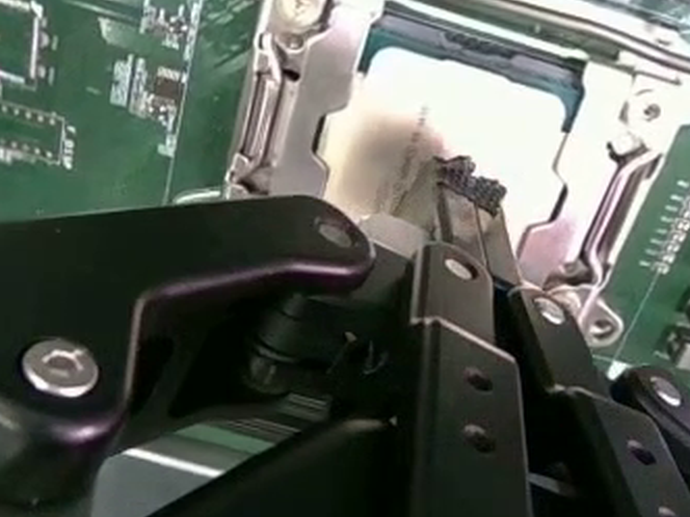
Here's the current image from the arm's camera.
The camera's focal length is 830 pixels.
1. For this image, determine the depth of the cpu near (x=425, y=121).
15.9 cm
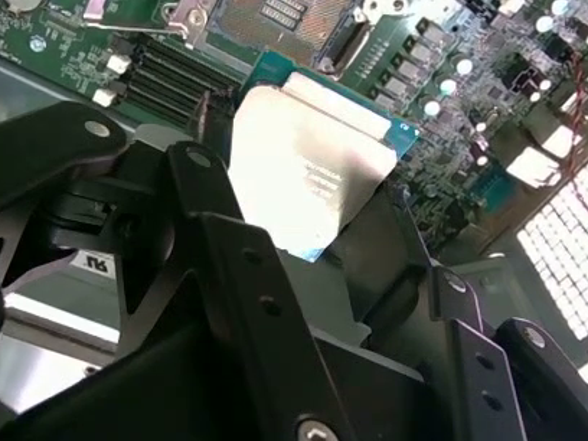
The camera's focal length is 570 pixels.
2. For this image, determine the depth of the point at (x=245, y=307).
7.9 cm
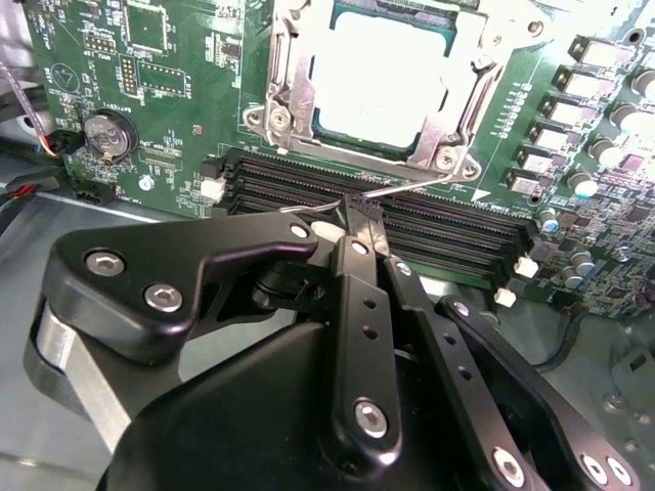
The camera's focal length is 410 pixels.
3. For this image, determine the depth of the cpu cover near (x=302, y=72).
15.1 cm
